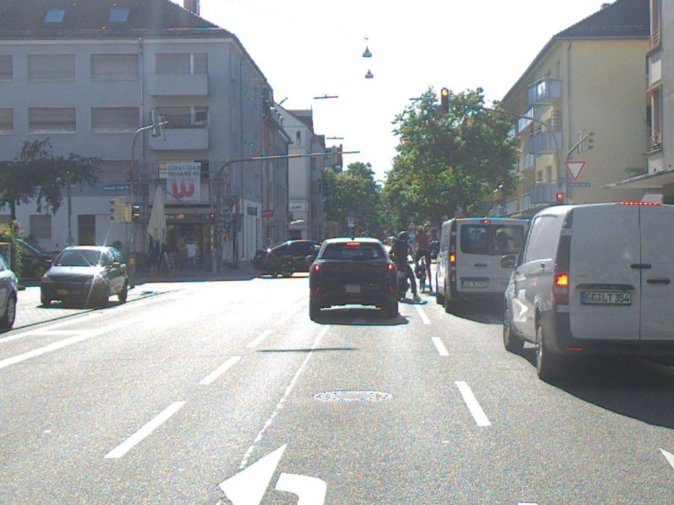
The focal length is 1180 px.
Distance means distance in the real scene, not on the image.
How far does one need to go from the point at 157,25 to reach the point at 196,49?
2.92 meters

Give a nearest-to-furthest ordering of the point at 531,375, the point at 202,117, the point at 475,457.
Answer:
the point at 475,457
the point at 531,375
the point at 202,117

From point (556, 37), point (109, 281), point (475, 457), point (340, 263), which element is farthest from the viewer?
point (556, 37)

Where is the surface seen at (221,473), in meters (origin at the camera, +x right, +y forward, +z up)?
(-0.74, 7.69, -1.36)

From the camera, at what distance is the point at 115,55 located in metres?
66.0

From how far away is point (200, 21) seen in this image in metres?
67.0

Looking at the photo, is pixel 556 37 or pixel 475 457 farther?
pixel 556 37

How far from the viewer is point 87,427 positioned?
984 centimetres

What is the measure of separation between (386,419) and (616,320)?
3.34 meters

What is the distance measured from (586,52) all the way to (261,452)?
59462 mm

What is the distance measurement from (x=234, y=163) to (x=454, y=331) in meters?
48.1

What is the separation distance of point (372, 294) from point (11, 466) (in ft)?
49.3

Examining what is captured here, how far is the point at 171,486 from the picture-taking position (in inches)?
290

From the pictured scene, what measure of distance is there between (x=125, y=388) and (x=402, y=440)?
466 cm

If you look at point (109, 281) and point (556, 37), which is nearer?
point (109, 281)

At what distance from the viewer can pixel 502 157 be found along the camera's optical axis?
74.5 metres

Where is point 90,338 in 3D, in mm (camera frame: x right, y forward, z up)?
(-4044, 19660, -1347)

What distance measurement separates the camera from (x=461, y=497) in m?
7.01

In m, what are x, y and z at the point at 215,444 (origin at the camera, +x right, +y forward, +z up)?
(-0.90, 8.86, -1.36)

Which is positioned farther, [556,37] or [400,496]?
[556,37]

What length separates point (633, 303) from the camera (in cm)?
1207

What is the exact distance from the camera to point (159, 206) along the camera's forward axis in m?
61.3

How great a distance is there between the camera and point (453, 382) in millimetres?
12422
